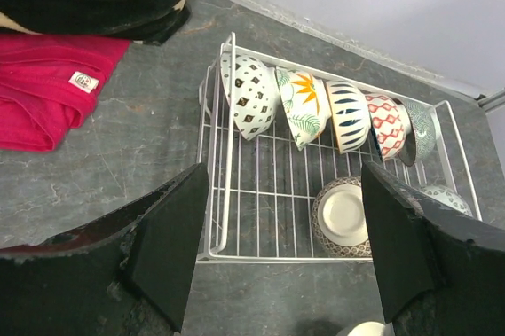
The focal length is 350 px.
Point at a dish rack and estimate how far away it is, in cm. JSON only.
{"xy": [266, 183], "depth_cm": 51.3}
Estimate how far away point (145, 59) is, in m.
0.500
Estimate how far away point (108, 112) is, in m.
0.443
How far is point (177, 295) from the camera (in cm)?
10.5
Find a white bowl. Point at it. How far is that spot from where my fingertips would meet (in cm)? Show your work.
Where the fingertips would meet: pixel (282, 170), depth ≈ 14.9 cm
White bowl: pixel (256, 94), depth ≈ 40.8 cm
Forward = object depth − fingertip depth = 40.8 − 14.9 = 25.9 cm
Right of the fingertips ≈ -3.5 cm
Down from the fingertips ≈ -5.6 cm
Total distance = √(forward² + right² + down²) = √(25.9² + (-3.5)² + (-5.6)²) = 26.7 cm
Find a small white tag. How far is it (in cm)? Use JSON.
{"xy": [81, 81], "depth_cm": 41.2}
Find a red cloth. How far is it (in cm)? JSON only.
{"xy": [41, 105], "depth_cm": 38.5}
